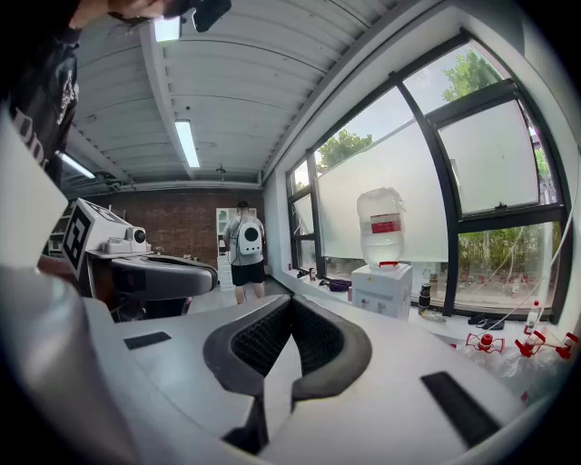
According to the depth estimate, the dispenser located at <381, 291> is 0.63 m from the camera.
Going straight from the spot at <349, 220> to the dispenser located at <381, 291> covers 1.14 m.
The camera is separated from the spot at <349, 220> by 1.65 m.
